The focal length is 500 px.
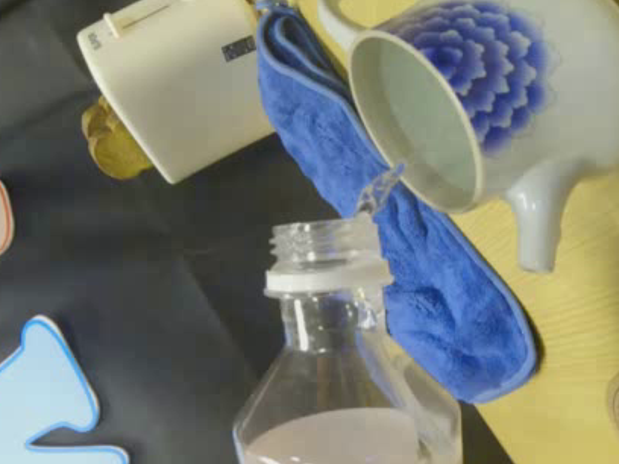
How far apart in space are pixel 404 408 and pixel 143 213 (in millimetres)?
553

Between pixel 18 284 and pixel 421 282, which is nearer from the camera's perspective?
pixel 421 282

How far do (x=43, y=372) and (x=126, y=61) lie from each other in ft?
1.394

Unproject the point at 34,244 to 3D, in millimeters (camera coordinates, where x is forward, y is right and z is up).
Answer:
(563, -360, -9)

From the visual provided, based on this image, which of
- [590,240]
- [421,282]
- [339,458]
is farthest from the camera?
[421,282]

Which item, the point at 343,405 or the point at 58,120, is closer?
the point at 343,405

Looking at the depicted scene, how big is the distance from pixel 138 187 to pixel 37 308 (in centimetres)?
22.2

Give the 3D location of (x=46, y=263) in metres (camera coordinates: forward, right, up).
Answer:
(0.562, -0.341, -0.036)

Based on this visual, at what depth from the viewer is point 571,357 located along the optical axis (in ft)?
0.853

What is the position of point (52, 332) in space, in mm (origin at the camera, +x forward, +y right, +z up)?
(538, -326, -134)

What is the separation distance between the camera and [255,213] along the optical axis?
1.936 ft

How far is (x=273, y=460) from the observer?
0.321 feet

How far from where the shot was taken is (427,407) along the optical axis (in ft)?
0.336

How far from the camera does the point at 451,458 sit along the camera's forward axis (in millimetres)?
98

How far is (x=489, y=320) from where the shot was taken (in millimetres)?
299

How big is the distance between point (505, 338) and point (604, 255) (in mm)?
124

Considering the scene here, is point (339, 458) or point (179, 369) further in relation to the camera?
point (179, 369)

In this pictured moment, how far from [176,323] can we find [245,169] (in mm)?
233

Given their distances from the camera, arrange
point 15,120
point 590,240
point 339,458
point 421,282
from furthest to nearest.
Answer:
point 15,120 > point 421,282 > point 590,240 > point 339,458

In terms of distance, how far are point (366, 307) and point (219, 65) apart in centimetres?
41.0

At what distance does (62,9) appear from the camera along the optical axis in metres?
0.448

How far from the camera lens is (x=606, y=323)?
0.215 m

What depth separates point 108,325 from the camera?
0.544 m
